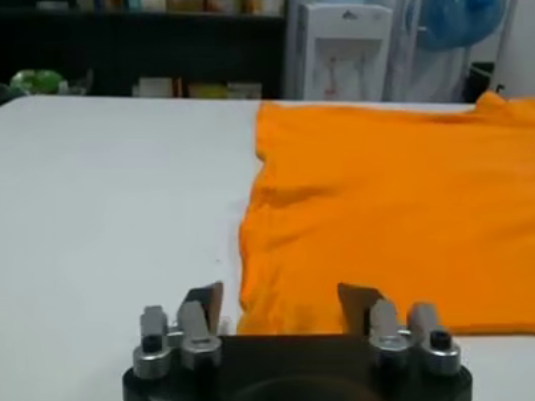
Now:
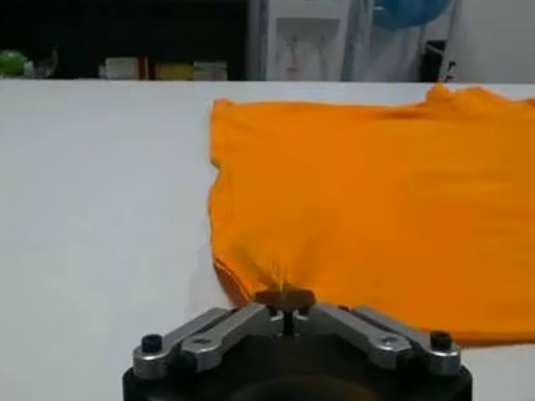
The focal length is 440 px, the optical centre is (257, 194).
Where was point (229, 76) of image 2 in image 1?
[263, 97]
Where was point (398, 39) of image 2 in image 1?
[442, 61]
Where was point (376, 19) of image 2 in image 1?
[419, 39]
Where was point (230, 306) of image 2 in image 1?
hidden
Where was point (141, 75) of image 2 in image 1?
[174, 94]
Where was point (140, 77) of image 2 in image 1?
[173, 96]
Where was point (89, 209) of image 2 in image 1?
[114, 247]
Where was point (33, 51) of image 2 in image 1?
[70, 71]
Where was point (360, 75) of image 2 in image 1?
[401, 96]
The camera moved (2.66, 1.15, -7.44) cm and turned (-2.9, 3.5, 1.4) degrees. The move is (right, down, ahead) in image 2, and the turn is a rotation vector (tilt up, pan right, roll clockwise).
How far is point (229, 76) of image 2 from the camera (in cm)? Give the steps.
Same point in image 1: (263, 97)
Lens distortion: small
Corrected for the turn = (263, 97) rotated by (2.9, -3.5, -1.4) degrees = (233, 73)
Disparity in x = 233 - 229 = 4 px, too small to triangulate
Depth by eye ~ 195.8 cm
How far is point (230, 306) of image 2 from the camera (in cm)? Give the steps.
Same point in image 1: hidden, so can't triangulate
Depth by eye ~ 27.2 cm
